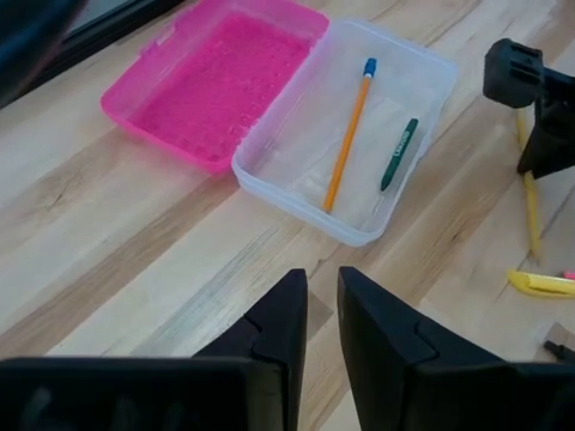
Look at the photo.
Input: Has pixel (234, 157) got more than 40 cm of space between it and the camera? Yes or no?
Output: no
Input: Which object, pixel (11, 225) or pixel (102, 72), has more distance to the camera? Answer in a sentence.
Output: My answer is pixel (102, 72).
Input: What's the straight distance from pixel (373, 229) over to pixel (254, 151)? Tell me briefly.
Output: Roughly 12 cm.
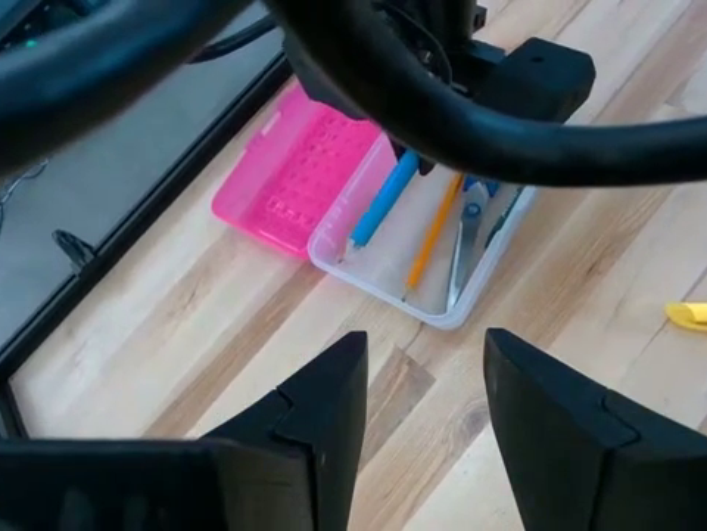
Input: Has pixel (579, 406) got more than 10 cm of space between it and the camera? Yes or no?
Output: no
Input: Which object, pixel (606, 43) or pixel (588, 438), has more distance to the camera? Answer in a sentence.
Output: My answer is pixel (606, 43).
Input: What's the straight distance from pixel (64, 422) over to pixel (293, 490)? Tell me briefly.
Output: Roughly 49 cm.
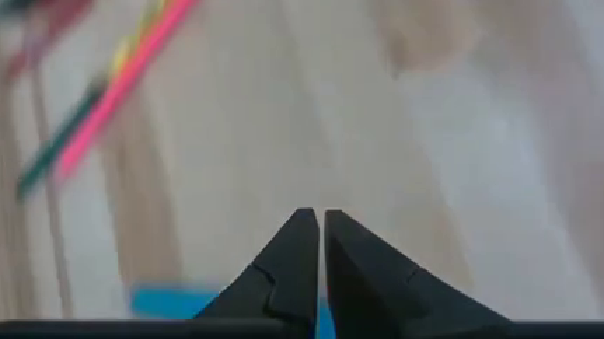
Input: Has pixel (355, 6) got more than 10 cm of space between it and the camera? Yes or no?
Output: yes
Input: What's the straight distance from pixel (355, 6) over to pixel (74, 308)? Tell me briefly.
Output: Roughly 23 cm.
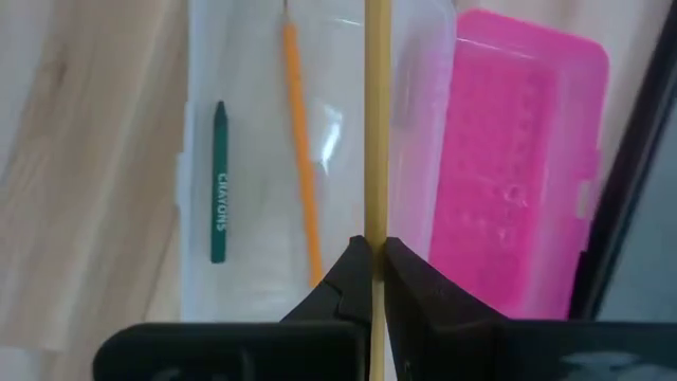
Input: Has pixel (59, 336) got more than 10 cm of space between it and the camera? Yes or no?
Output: yes
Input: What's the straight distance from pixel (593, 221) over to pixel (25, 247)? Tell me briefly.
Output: Roughly 40 cm.
